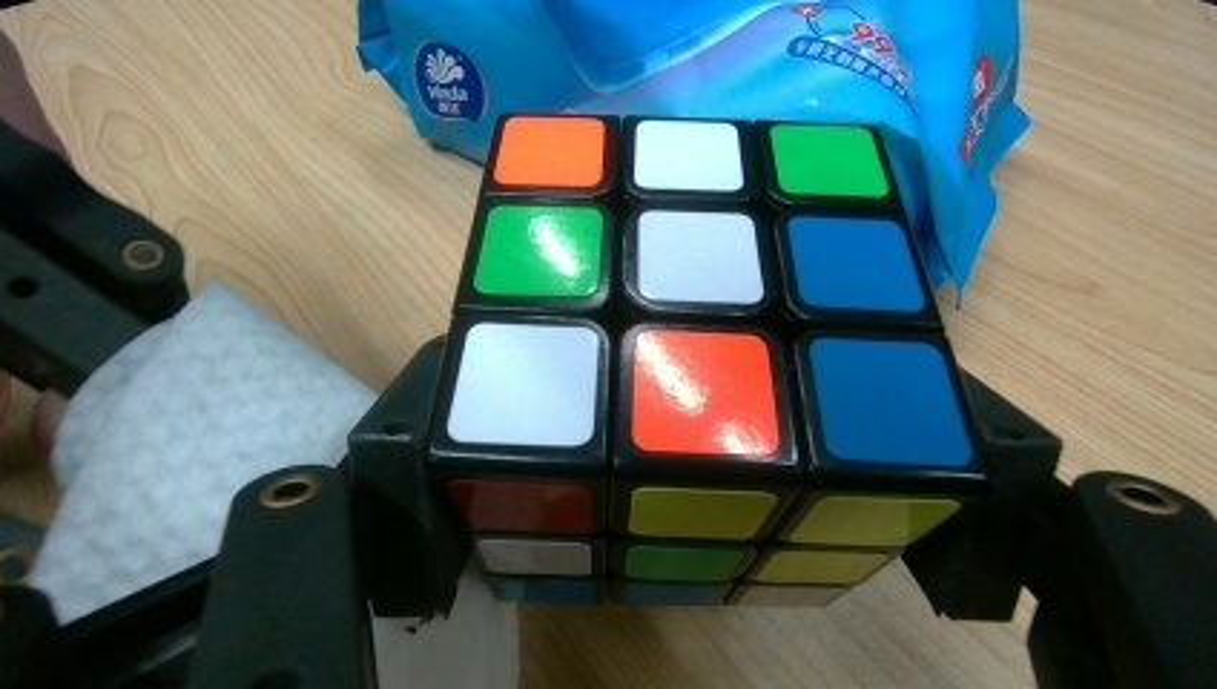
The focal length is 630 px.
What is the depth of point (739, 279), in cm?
6.6
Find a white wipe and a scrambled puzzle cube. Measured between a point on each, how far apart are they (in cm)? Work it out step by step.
White wipe: at (216, 403), depth ≈ 7.7 cm
Scrambled puzzle cube: at (704, 434), depth ≈ 5.5 cm
Gap in the image plane ≈ 5.7 cm
Depth gap = 7.7 - 5.5 = 2.2 cm
Distance = √(gap in the image plane² + depth gap²) = √(5.7² + 2.2²) = 6.1 cm
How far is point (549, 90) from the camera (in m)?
0.198
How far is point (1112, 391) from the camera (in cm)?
17.9
